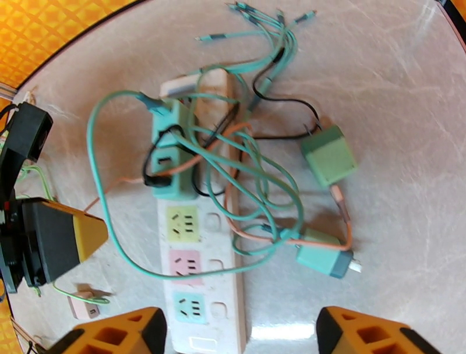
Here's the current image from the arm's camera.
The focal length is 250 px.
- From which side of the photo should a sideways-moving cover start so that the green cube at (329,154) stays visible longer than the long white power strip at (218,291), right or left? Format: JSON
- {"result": "left"}
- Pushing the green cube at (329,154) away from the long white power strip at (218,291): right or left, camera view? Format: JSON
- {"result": "right"}
